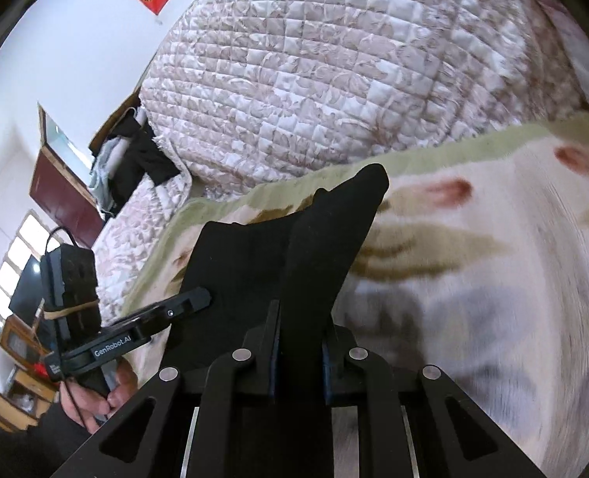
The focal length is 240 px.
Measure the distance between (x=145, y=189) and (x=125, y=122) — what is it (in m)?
0.248

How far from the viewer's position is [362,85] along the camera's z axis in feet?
0.933

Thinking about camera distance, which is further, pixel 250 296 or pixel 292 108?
pixel 292 108

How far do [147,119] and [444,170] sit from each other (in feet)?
2.361

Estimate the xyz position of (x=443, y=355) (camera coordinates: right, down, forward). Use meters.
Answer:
(0.106, 0.082, 0.132)

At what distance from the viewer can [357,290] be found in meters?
0.217

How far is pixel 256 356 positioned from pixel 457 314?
15.0cm

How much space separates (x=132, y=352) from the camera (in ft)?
1.197

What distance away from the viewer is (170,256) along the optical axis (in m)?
0.487

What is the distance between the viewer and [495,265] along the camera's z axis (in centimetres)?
14.0

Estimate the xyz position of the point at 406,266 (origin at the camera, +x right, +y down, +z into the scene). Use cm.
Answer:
(9.8, 2.3, 19.4)

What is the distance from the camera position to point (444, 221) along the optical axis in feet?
0.631

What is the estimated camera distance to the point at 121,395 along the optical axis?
0.449 ft

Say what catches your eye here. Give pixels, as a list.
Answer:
- red-brown cabinet [61, 189]
- window [14, 267]

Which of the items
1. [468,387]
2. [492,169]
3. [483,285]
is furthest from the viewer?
[492,169]

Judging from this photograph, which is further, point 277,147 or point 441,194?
point 277,147

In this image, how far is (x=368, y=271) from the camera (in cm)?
22.2

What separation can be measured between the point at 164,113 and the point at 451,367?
0.706 m
